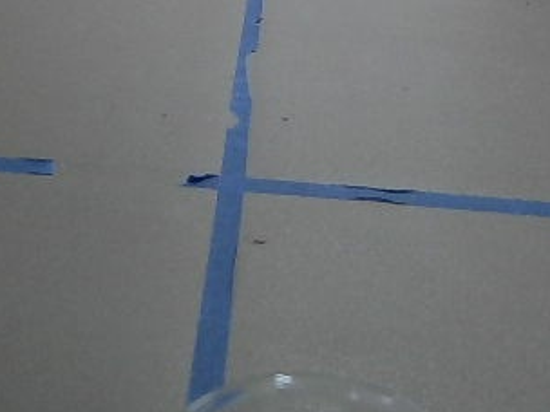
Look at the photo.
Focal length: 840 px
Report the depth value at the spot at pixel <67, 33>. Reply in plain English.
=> The depth of the spot at pixel <67, 33> is 0.444 metres.
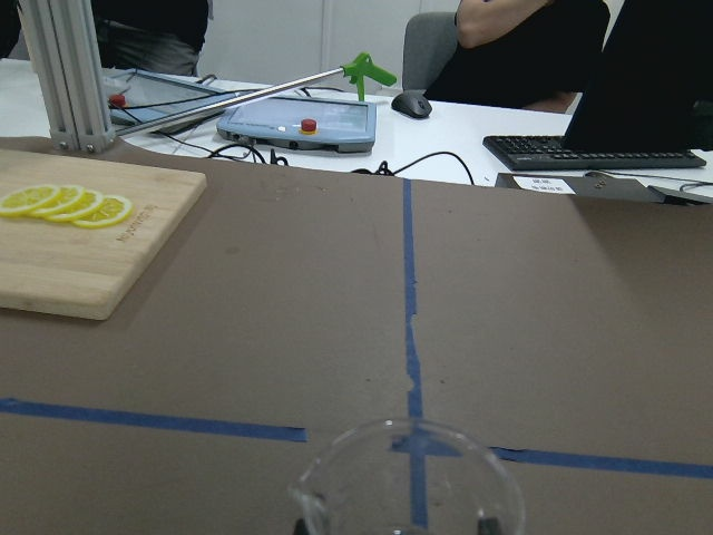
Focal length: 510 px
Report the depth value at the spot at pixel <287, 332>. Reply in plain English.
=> The depth of the spot at pixel <287, 332> is 0.406 metres.
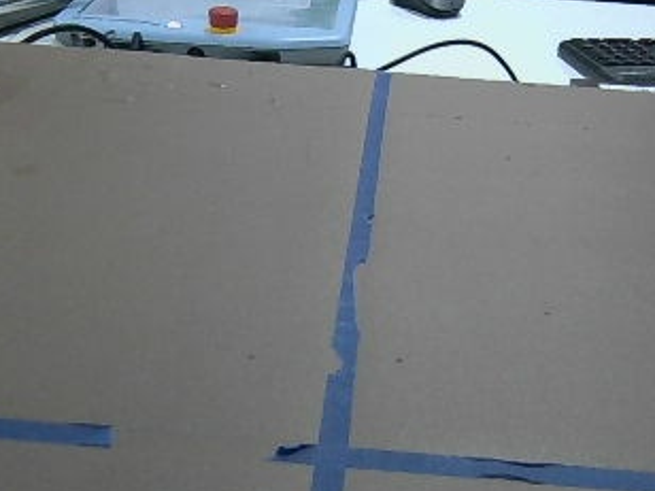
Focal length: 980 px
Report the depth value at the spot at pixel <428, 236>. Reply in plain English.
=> The depth of the spot at pixel <428, 236> is 0.458 metres.
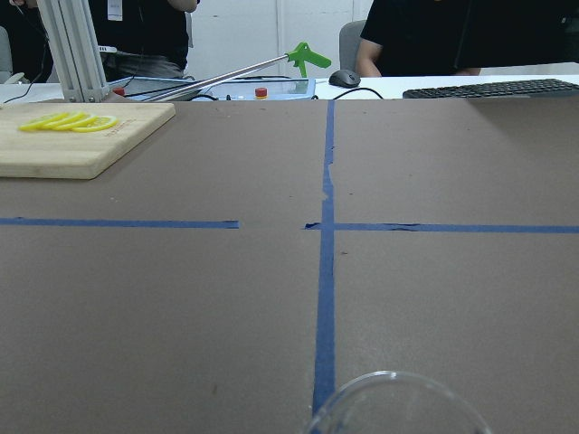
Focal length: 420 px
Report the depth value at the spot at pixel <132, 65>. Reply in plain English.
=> The depth of the spot at pixel <132, 65> is 1.559 metres.
